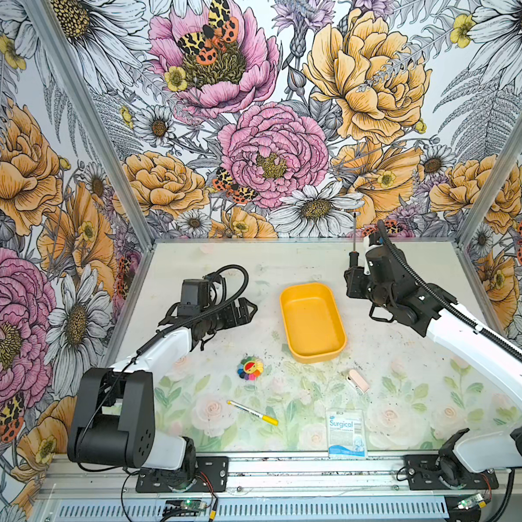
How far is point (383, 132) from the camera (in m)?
0.970
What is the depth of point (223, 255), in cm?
121.7
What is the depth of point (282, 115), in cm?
92.7
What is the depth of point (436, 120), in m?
0.940
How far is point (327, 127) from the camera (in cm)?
95.5
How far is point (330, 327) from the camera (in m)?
0.989
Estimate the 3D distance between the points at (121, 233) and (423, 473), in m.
1.100
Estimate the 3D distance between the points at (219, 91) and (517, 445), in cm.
97.6
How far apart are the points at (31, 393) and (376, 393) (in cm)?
80.7
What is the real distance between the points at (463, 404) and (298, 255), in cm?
68.1
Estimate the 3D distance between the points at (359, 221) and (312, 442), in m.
0.762
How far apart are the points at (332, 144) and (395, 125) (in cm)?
18.3
